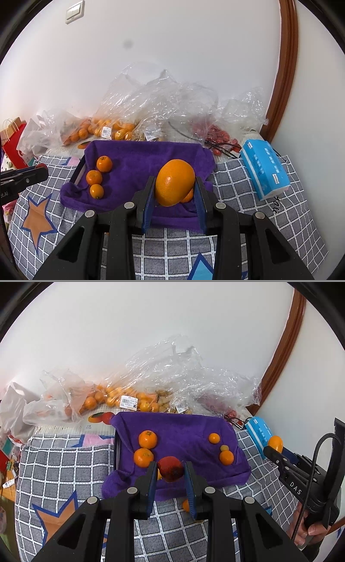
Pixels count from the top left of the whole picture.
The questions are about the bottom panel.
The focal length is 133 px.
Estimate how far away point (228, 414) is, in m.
0.460
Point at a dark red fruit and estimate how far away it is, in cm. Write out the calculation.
Pixel: (171, 469)
Edges: (160, 473), (182, 463)
Apparent size = sqrt((182 - 160)^2 + (473 - 463)^2) = 24 px
Physical size ≈ 2.2 cm
Depth = focal length * physical size / apparent size = 133 * 2.2 / 24 = 12.2 cm
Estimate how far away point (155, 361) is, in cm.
33.2
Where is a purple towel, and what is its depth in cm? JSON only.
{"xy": [185, 430], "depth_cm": 37.7}
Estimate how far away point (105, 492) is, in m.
0.197
